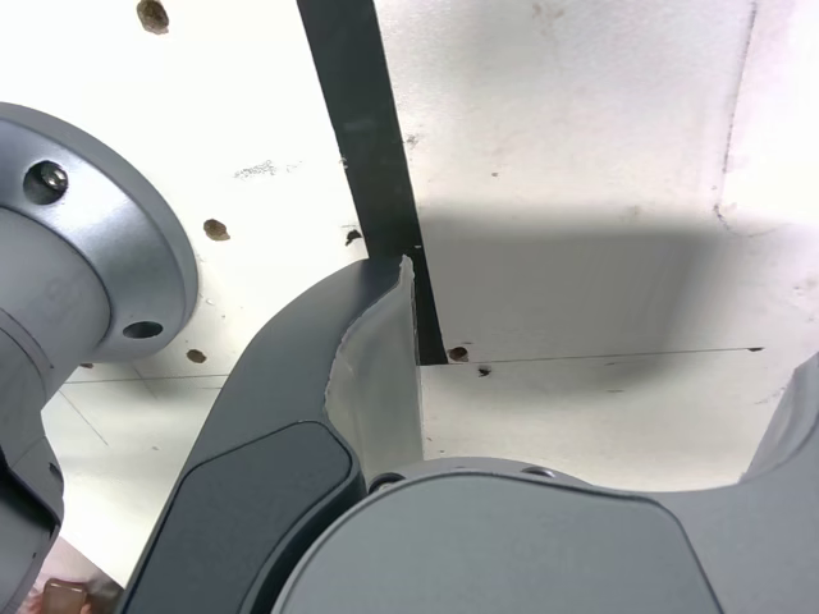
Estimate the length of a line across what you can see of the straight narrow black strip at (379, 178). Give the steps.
Actual span ≈ 1.9 cm
Edge pixels: (350, 187), (408, 171)
Span in pixels = √((408 − 350)² + (187 − 171)²) = 60 px
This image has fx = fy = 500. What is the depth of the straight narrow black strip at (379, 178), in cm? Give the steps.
Distance = focal length × actual span / span in pixels = 500 × 1.9 / 60 = 15.8 cm
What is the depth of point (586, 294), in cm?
17.7
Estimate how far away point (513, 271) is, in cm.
17.4
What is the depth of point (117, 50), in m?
0.140
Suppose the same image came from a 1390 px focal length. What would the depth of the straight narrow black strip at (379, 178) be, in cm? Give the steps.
Distance = focal length × actual span / span in pixels = 1390 × 1.9 / 60 = 44.0 cm
